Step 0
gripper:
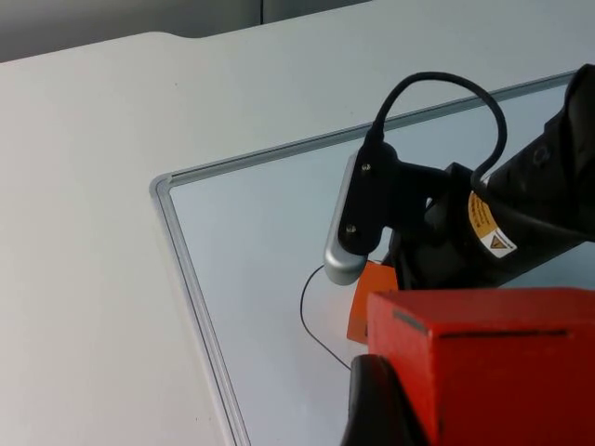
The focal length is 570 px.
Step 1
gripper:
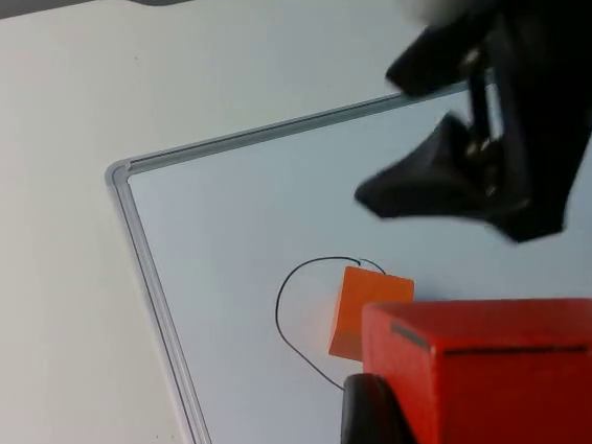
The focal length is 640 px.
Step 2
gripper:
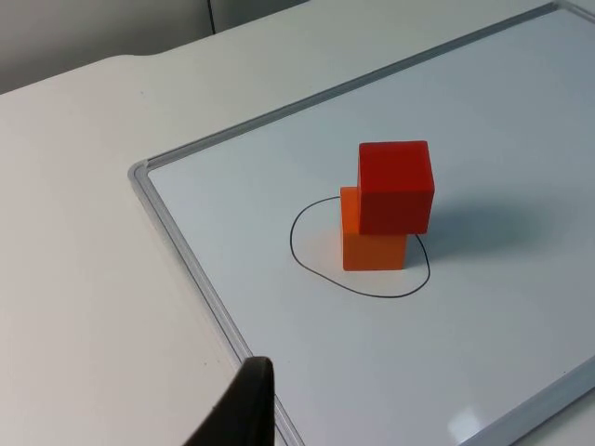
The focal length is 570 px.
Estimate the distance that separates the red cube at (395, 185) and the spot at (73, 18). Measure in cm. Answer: ~52.4 cm
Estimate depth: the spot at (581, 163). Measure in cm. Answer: Somewhere near 53.6 cm.
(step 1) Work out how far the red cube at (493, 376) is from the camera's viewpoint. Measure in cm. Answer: Looks like 8.9 cm.
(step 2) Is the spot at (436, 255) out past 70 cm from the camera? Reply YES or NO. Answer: NO
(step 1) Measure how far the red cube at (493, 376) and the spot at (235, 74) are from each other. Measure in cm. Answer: Around 56.9 cm.
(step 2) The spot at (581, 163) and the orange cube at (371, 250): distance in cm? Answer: approx 23.8 cm
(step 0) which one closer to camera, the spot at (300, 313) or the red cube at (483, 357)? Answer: That's the red cube at (483, 357).
